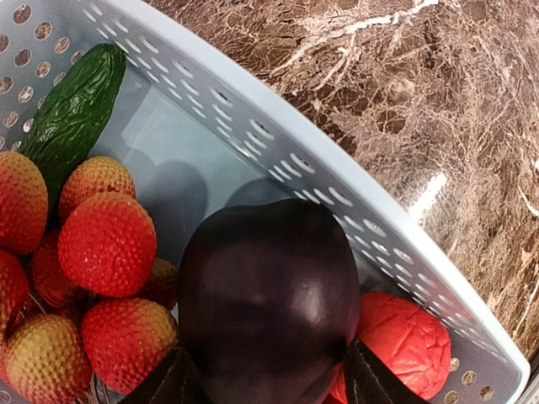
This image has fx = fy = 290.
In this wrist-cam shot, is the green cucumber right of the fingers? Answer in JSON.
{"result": false}
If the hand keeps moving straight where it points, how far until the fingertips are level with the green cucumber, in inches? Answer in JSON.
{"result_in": 1.7}
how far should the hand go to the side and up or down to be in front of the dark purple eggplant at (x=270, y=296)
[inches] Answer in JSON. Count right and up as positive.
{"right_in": 0.0, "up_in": 1.1}
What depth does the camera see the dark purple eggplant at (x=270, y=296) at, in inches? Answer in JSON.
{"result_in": 3.2}
